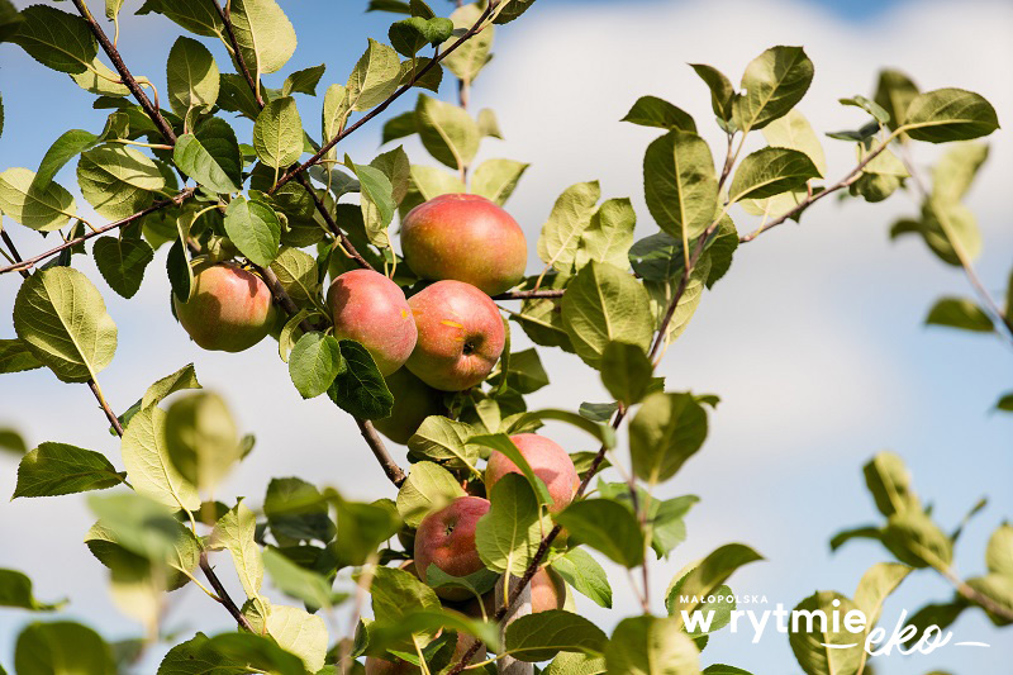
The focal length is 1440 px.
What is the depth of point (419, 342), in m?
0.819
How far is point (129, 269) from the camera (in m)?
0.789
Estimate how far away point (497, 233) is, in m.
0.868
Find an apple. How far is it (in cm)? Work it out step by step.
Position in the image: (465, 242)
Endpoints: (402, 224), (527, 260)
Span in the image = √((527 − 402)² + (260 − 224)²) = 130 px
Physical span ≈ 7.8 cm
Distance from the camera = focal length × physical span / span in the image = 1440 × 7.8 / 130 = 86.4 cm
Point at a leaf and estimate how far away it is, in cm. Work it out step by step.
Position in the image: (65, 323)
Endpoints: (34, 274), (96, 374)
Span in the image = √((96 − 34)² + (374 − 274)²) = 118 px
Physical span ≈ 5.8 cm
Distance from the camera = focal length × physical span / span in the image = 1440 × 5.8 / 118 = 70.8 cm
